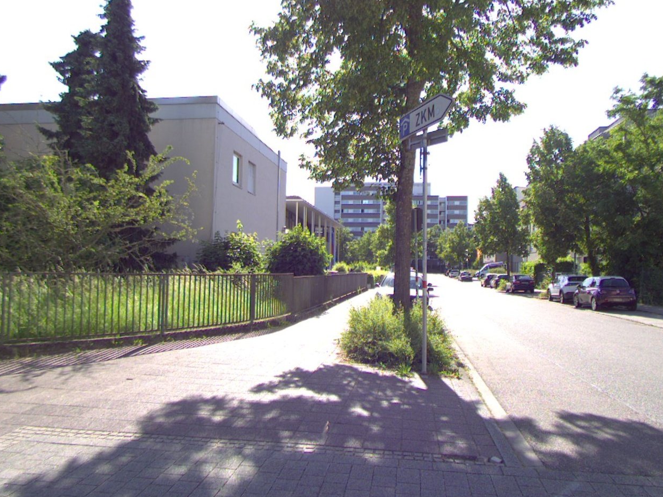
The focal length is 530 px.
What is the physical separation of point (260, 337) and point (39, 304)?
3766mm

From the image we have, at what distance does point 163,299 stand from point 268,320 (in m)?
2.44

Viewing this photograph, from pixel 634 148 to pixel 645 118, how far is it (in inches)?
138

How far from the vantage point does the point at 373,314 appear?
8852mm

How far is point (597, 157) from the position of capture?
98.2 feet

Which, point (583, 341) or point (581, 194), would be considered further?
point (581, 194)

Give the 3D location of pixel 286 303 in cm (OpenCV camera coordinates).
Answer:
(-117, 136, 1366)

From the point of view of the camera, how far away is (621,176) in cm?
3145

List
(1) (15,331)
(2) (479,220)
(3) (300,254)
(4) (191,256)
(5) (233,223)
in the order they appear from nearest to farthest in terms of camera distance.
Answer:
1. (1) (15,331)
2. (3) (300,254)
3. (4) (191,256)
4. (5) (233,223)
5. (2) (479,220)

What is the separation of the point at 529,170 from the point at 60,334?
3032cm

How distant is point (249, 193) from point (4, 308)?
18.9m

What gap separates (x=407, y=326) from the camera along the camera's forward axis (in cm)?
884

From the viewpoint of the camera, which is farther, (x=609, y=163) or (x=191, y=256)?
(x=609, y=163)

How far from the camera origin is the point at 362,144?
1109 cm

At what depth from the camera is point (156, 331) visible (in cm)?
961

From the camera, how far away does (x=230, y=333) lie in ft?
35.1

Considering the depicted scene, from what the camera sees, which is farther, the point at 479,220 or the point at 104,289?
the point at 479,220

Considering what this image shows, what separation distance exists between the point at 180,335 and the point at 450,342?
522 cm

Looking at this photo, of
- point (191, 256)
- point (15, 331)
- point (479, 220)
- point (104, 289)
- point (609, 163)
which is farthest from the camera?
point (479, 220)

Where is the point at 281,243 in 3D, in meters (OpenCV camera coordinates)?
(-1.84, -0.15, 19.23)

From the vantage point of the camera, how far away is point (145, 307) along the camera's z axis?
10.3 m

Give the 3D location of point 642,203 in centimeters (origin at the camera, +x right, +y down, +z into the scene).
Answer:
(1685, -235, 2916)

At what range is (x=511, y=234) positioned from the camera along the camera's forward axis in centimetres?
4723
